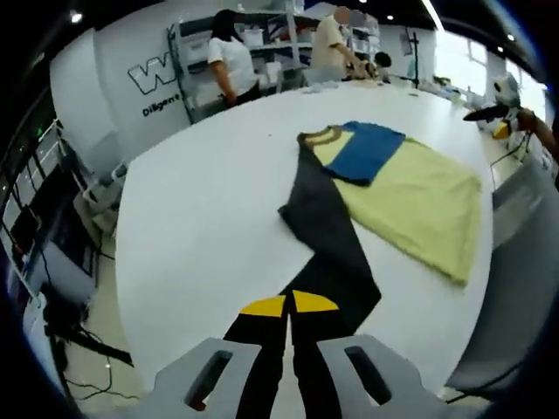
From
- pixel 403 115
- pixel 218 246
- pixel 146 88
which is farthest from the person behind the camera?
pixel 146 88

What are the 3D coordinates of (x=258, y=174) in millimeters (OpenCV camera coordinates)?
(-49, -69, 359)

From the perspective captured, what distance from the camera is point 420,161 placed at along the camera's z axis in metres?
0.316

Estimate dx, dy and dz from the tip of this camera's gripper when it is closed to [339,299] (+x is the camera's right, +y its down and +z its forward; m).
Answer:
(0.060, 0.043, 0.045)

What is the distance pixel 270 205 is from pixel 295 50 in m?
2.644

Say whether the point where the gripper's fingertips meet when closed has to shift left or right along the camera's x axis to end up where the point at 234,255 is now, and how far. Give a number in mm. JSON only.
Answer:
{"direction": "left", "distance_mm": 62}

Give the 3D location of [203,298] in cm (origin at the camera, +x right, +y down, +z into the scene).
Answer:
(-9.8, 10.9, 19.1)

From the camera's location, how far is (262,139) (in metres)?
0.485

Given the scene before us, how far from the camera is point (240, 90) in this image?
1.252 meters

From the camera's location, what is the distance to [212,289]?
20.0 cm

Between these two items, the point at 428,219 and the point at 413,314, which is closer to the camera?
the point at 413,314

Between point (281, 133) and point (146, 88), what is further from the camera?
point (146, 88)

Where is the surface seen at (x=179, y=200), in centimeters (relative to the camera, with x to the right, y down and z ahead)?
(-21.7, -1.9, 34.4)

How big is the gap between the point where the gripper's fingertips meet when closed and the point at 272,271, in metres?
0.088

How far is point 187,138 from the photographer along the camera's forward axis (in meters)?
0.662

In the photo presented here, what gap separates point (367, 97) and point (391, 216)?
0.876 m

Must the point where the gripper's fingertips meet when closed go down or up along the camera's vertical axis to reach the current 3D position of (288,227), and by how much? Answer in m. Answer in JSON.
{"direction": "up", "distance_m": 0.026}

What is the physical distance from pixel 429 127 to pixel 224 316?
30.36 inches

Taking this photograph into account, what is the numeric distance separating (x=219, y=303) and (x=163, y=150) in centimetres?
71.2

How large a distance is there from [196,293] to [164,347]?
9.1cm

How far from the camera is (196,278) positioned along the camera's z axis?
212 mm

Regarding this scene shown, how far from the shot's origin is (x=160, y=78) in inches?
59.12

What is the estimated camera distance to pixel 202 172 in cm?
40.9

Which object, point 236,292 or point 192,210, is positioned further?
point 192,210

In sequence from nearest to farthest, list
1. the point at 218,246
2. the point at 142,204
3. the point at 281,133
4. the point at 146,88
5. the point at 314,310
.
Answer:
the point at 314,310
the point at 218,246
the point at 142,204
the point at 281,133
the point at 146,88

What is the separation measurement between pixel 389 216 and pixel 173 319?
320 mm

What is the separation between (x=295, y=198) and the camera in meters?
0.258
